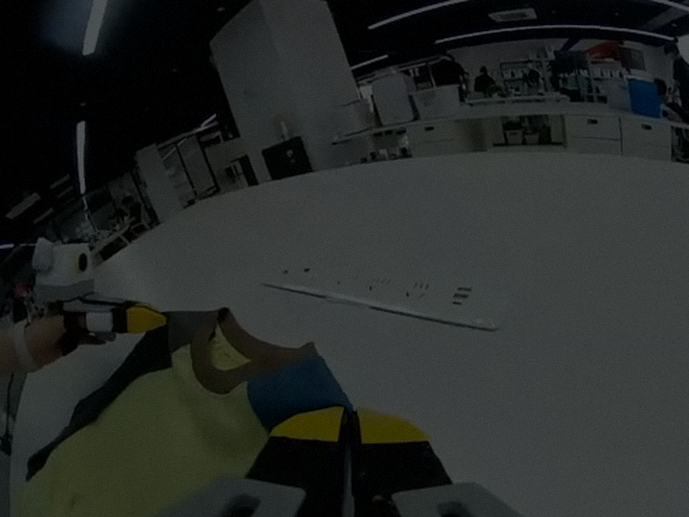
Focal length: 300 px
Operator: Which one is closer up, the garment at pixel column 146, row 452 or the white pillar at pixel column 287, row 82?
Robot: garment
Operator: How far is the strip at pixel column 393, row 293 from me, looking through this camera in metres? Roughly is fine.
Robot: 0.3
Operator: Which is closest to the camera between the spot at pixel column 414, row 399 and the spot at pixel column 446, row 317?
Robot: spot at pixel column 414, row 399
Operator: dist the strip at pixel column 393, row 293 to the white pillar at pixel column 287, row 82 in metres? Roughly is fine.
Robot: 2.6
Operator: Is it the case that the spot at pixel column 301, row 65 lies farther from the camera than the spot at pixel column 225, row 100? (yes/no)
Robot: no
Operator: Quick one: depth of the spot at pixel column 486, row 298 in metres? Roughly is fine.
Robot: 0.2
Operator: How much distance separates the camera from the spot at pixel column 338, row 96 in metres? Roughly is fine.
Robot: 2.7
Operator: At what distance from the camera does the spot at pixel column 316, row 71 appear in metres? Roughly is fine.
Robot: 2.5
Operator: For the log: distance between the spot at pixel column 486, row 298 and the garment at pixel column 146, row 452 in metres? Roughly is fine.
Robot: 0.3
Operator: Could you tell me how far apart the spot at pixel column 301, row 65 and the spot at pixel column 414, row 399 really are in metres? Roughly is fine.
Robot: 2.9
